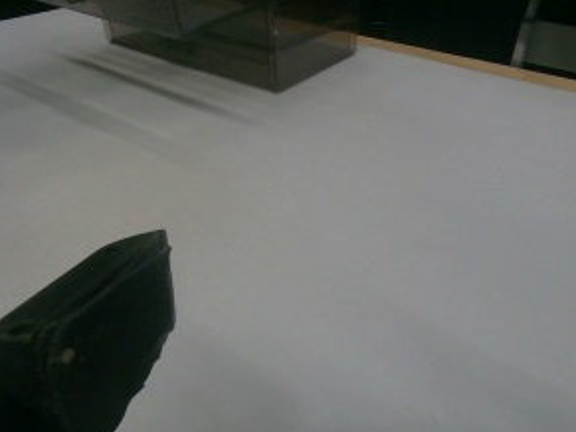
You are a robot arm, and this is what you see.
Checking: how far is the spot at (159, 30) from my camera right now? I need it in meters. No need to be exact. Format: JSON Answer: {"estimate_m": 0.29}
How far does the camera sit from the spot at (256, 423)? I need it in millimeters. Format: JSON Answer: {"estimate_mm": 152}
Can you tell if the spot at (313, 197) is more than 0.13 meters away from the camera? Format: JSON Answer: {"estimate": true}
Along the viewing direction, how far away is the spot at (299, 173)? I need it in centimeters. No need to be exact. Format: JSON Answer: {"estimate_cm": 28}
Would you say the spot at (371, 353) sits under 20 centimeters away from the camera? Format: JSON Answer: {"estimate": true}
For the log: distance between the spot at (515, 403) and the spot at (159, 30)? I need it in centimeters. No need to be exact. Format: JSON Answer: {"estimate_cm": 29}
